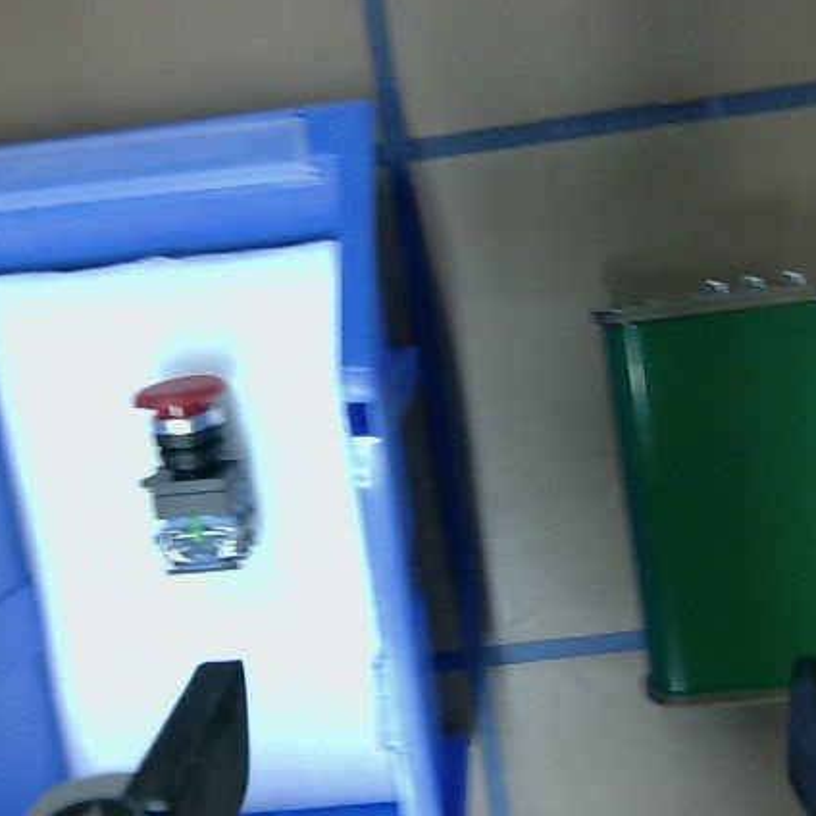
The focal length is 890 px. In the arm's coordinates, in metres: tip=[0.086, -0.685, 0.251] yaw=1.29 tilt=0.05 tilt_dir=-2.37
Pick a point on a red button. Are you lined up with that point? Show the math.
Red button: pixel (185, 397)
Going straight down, the gripper lands at: (514, 432)
Error right in the picture ≈ -0.132 m
Error up in the picture ≈ 0.026 m
Picture right, in the arm's axes = (cos(yaw), sin(yaw)) = (cos(1.29), sin(1.29)) = (0.277, 0.961)
Picture up, in the arm's axes = (-sin(yaw), cos(yaw)) = (-0.961, 0.277)
Move = error right × picture right + error up × picture up = -0.132 × (0.277, 0.961) + 0.026 × (-0.961, 0.277) = (-0.062, -0.120) m
Goal = tip + move = (0.086, -0.685) + (-0.062, -0.120) = (0.024, -0.805) m
Length of the move = √((-0.062)² + (-0.120)²) = 0.135 m
Lined up (within 0.02 m)? 0.135 ≥ 0.02, so no
